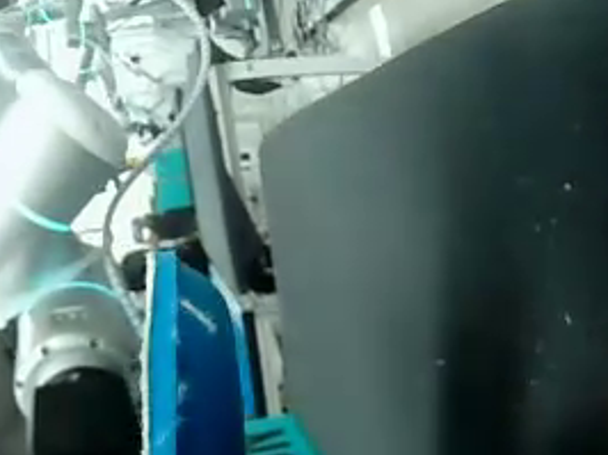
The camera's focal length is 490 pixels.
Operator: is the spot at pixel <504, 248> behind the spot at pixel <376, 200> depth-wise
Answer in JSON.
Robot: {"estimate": false}
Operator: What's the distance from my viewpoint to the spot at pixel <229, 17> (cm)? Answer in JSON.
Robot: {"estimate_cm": 293.1}
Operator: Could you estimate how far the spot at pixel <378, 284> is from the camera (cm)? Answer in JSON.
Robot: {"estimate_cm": 33.0}
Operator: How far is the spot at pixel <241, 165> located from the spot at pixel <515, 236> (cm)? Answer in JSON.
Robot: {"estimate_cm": 112.3}
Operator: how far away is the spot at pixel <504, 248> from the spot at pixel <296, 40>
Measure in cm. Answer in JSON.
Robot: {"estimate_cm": 254.9}
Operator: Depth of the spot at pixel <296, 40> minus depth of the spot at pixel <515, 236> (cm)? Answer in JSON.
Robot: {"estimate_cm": 233.6}
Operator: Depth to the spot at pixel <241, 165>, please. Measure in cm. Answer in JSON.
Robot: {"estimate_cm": 126.7}
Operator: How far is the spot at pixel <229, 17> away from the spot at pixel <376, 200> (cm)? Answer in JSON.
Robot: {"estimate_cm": 298.8}
